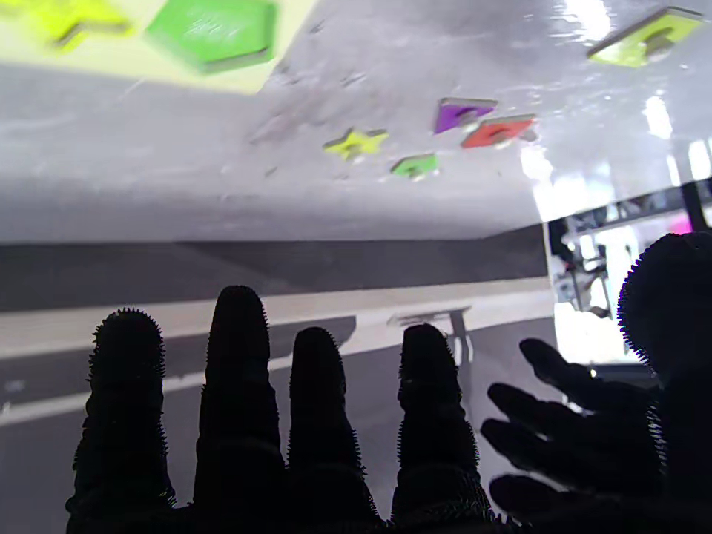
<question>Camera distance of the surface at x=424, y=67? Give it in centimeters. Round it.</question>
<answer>Approx. 21 centimeters</answer>
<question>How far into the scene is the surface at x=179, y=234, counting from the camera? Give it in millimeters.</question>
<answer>Approx. 442 millimeters</answer>
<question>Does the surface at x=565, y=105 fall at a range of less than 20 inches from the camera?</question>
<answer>Yes</answer>
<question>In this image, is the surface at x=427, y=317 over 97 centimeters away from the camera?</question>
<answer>No</answer>
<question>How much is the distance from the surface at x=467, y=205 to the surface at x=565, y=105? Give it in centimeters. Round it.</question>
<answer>Approx. 28 centimeters</answer>
